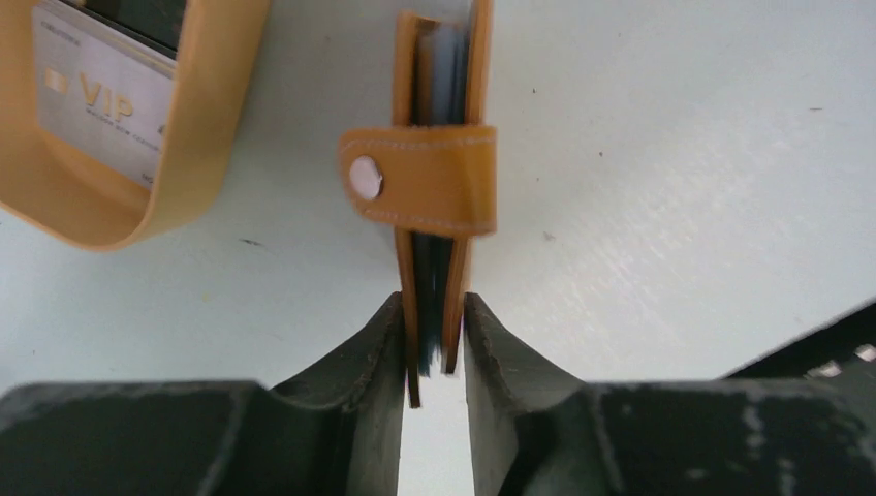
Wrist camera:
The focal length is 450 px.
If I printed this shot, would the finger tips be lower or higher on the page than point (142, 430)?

Higher.

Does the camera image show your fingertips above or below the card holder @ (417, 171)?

Below.

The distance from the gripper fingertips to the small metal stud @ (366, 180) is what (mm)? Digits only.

63

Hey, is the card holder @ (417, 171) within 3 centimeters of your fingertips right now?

Nope.

